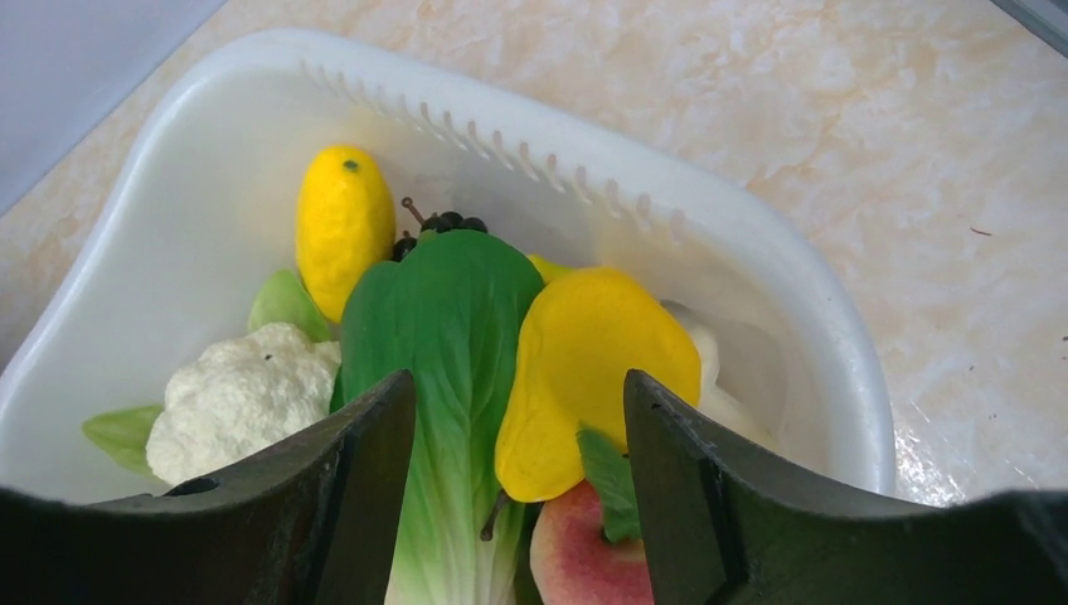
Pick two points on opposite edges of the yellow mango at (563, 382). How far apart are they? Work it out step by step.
Real span ≈ 6.9 cm
Edges: (502, 425), (668, 311)
Span in pixels = √((668 − 502)² + (425 − 311)²) = 201 px
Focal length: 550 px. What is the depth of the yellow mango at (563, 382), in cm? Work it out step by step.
Depth = focal length × real span ÷ span in pixels = 550 × 6.9 ÷ 201 = 18.9 cm
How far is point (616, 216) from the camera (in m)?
0.182
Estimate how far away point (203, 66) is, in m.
0.254
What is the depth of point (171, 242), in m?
0.288
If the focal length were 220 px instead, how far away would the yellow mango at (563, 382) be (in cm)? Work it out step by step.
Depth = focal length × real span ÷ span in pixels = 220 × 6.9 ÷ 201 = 7.6 cm
